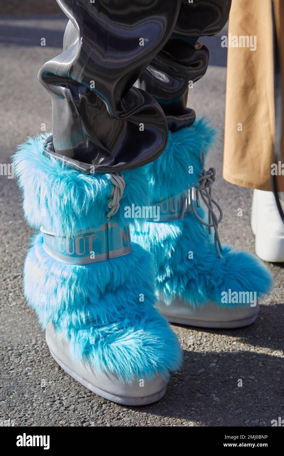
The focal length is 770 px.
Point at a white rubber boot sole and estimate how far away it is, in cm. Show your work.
Location: (104, 380)
Edges: (46, 343), (156, 402)
Apparent size = sqrt((156 - 46)^2 + (402 - 343)^2) = 125 px
Real size ≈ 17.6 cm
Depth = focal length * real size / apparent size = 770 * 17.6 / 125 = 108.4 cm
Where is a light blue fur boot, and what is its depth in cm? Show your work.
Location: (94, 278)
Edges: (39, 135), (137, 404)
Apparent size = sqrt((137 - 39)^2 + (404 - 135)^2) = 286 px
Real size ≈ 40.8 cm
Depth = focal length * real size / apparent size = 770 * 40.8 / 286 = 109.8 cm
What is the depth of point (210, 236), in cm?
132.4
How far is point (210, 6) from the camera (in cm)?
115.0
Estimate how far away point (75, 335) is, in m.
1.11
